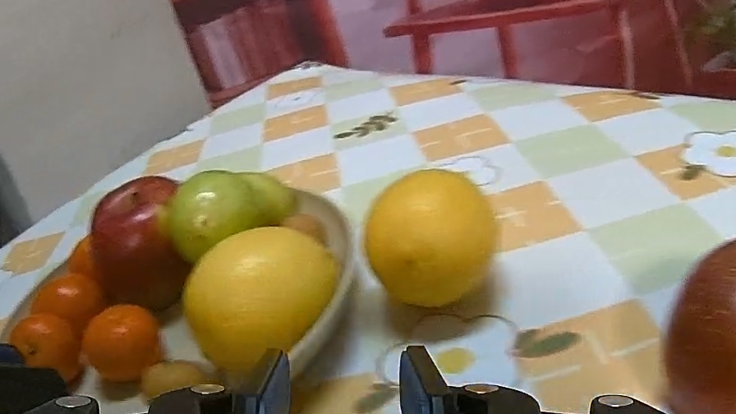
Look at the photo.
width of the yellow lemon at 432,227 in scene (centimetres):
5.4
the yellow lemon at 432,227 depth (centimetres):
23.2
